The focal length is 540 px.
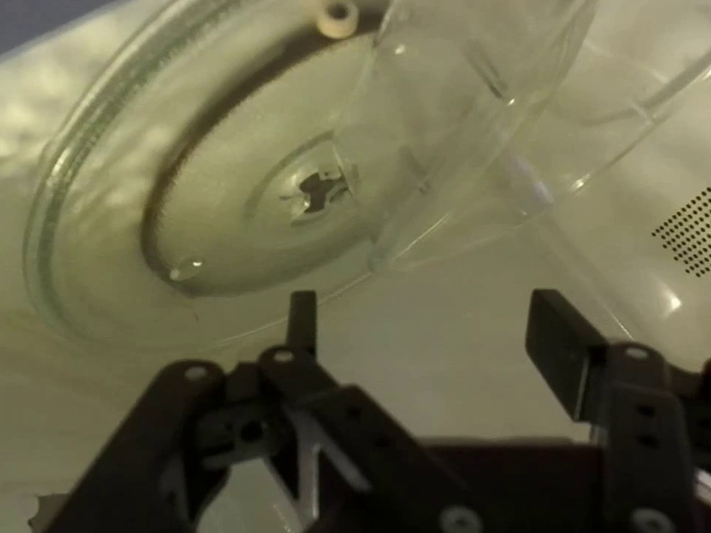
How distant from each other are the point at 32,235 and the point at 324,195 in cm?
13.2

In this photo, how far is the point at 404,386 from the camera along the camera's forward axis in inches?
15.43

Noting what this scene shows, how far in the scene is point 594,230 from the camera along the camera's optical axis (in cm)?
38.2

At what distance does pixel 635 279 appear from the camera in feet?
1.219

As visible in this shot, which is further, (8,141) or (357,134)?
(357,134)

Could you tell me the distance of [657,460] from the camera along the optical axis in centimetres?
8.4

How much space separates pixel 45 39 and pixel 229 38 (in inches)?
1.98

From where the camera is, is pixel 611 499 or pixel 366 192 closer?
pixel 611 499

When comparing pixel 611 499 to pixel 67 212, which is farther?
pixel 67 212

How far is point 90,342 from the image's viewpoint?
0.250 meters

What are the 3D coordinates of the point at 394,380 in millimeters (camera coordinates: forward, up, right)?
(393, -83, 28)

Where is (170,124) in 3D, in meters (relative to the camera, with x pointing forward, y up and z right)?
(0.177, 0.047, -0.061)

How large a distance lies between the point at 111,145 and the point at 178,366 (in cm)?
9.0

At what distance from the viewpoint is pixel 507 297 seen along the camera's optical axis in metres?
0.407

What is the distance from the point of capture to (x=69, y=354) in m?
0.246

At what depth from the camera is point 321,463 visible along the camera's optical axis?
0.329ft

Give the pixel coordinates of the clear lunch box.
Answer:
[481, 180]

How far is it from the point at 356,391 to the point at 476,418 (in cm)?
30.6
